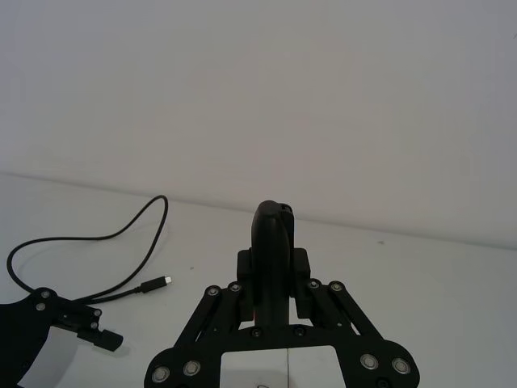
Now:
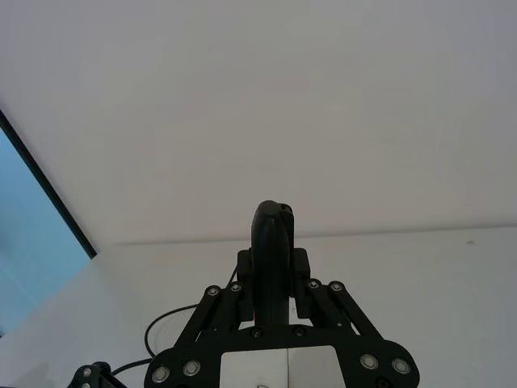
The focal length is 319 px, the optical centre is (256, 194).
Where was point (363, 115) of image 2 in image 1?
[317, 89]
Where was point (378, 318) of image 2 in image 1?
hidden
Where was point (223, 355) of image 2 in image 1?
on the gripper
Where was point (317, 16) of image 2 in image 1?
out of view
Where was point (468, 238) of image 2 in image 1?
[379, 238]
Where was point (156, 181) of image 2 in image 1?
[78, 104]
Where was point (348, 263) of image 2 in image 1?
hidden
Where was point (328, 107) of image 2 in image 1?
[286, 71]
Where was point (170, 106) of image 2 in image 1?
[119, 18]
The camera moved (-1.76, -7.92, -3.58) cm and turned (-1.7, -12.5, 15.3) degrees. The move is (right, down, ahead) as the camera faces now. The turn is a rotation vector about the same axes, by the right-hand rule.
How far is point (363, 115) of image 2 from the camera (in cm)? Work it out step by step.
In image 1: (317, 89)
Lens distortion: small
With the camera's turn undone = (317, 89) rotated by (1.7, 12.5, -15.3) degrees = (359, 49)
Shift in y = 49 - 115 = -66 px
Pixels from centre = 49 - 194 = -145 px
Depth = (focal length * move down - pixels from centre * move ahead) / shift = (319 * (-7.92) - (-145) * (-3.58)) / (-66) = (-2526.48 - 519.1) / (-66) = -3045.58 / (-66) = 46.1 cm
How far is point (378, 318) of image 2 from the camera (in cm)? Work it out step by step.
In image 1: hidden, so can't triangulate
Depth ≈ 41.4 cm
